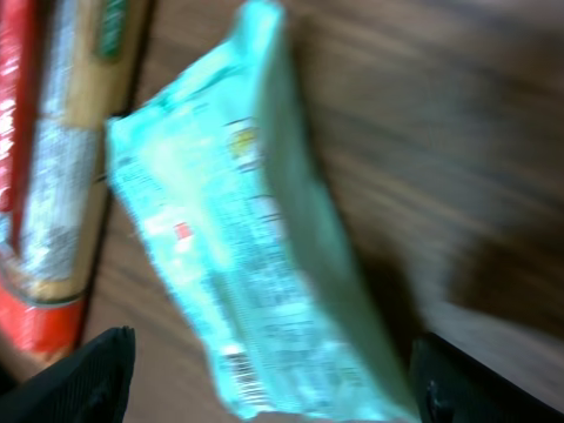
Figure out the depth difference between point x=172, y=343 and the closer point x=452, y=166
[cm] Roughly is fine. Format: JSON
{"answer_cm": 8}
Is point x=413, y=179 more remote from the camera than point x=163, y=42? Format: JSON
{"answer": false}
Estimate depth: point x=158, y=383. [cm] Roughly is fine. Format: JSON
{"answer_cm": 20}
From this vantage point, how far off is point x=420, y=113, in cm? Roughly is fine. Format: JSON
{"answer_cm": 10}
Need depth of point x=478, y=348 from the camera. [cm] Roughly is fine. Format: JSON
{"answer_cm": 11}
